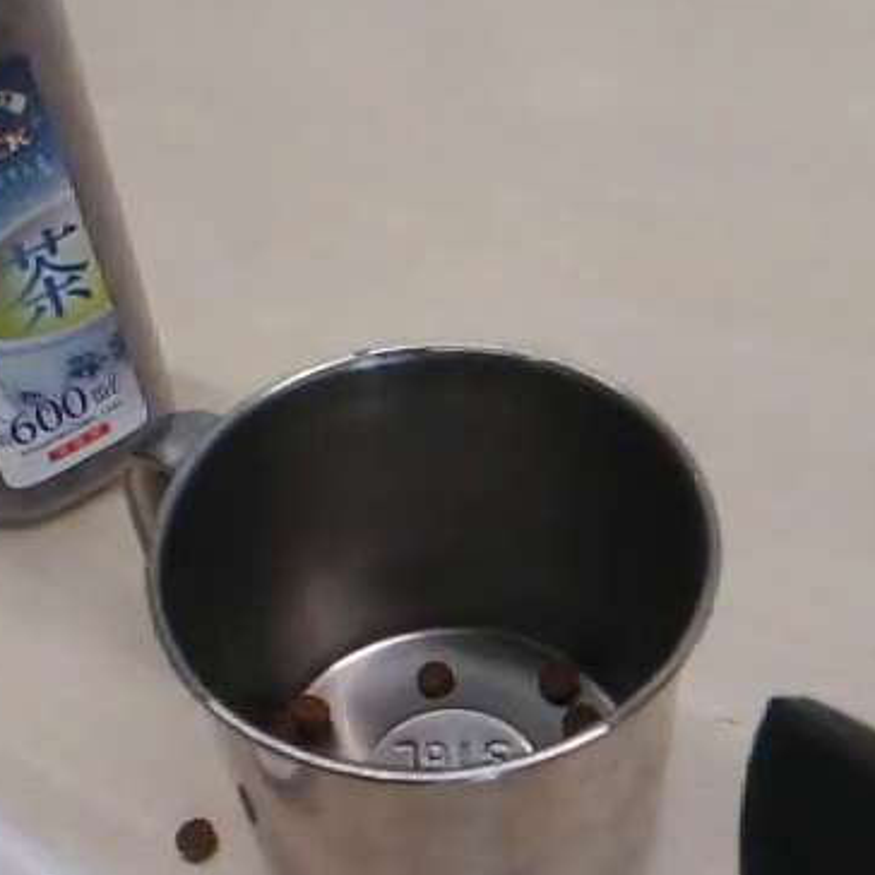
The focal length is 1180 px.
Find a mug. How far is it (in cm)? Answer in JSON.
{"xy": [455, 544], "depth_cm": 22.4}
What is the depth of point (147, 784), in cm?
24.1
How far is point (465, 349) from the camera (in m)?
0.20
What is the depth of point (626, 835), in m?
0.18
